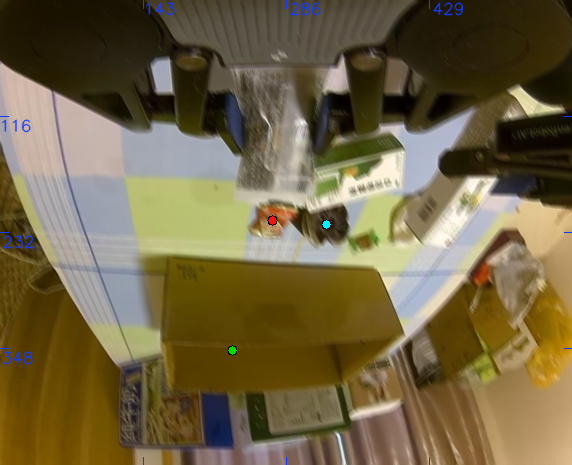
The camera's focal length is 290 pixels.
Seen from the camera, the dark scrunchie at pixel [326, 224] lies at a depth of 35.4 centimeters.
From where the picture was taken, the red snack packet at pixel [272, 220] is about 35.0 centimeters away.
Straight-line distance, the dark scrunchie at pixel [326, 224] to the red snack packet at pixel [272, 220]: 6.4 centimeters.
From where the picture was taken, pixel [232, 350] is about 53.2 centimeters away.
